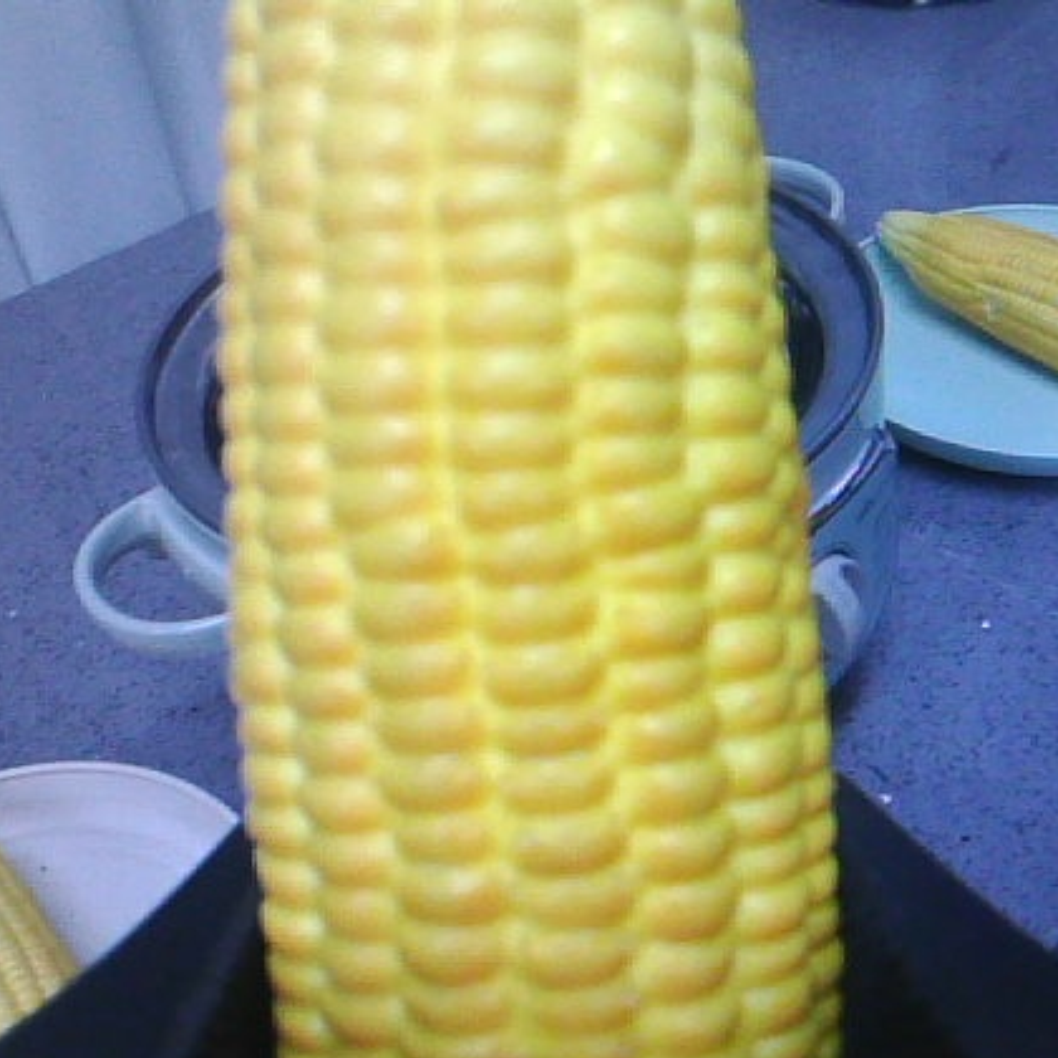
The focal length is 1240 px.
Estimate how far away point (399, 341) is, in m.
0.09
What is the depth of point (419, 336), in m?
0.09
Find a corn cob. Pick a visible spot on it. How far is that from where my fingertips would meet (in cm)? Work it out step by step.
Where the fingertips would meet: at (545, 874), depth ~ 12.0 cm
Corn cob: at (532, 580), depth ~ 8.7 cm
Ahead = object depth - fingertip depth = 8.7 - 12.0 = -3.3 cm
Right of the fingertips ~ -0.1 cm
Down from the fingertips ~ -2.9 cm
Distance = sqrt(ahead**2 + right**2 + down**2) = sqrt((-3.3)**2 + (-0.1)**2 + (-2.9)**2) = 4.4 cm
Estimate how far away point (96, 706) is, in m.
0.49
